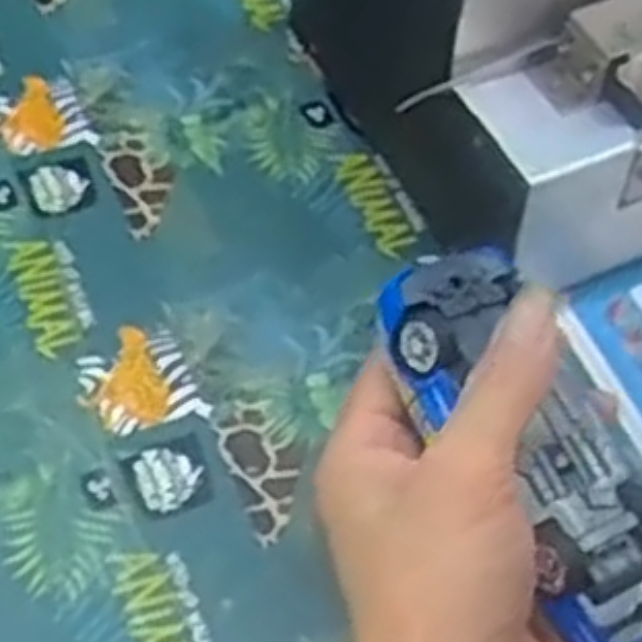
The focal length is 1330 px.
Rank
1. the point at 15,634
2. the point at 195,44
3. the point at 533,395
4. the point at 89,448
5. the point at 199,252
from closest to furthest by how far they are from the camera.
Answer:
1. the point at 533,395
2. the point at 15,634
3. the point at 89,448
4. the point at 199,252
5. the point at 195,44

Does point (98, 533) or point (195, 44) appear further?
point (195, 44)

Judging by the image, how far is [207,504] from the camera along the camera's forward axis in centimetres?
47.0

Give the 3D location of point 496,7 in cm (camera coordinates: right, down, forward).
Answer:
(6.6, -11.8, 49.8)

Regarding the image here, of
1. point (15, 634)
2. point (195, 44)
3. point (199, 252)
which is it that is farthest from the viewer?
point (195, 44)

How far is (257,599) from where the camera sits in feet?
1.48

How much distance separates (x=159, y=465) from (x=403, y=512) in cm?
13.7

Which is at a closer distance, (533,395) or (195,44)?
(533,395)

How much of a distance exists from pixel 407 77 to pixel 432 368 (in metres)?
0.16

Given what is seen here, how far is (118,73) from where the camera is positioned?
23.77 inches

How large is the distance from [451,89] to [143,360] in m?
0.15

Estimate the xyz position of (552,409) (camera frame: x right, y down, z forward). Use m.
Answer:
(0.071, 0.027, 0.411)

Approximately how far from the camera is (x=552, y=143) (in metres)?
0.47

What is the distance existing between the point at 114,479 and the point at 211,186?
0.15m

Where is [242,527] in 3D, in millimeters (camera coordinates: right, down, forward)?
(-27, 71, 465)

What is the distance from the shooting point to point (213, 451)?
0.48 metres

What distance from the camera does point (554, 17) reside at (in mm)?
501

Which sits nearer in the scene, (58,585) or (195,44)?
(58,585)

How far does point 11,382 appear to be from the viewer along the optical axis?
1.623 ft

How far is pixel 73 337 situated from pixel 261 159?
118mm

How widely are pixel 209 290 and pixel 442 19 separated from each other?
0.458ft

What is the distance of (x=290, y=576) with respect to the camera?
0.46m

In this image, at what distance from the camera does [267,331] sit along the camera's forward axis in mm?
514
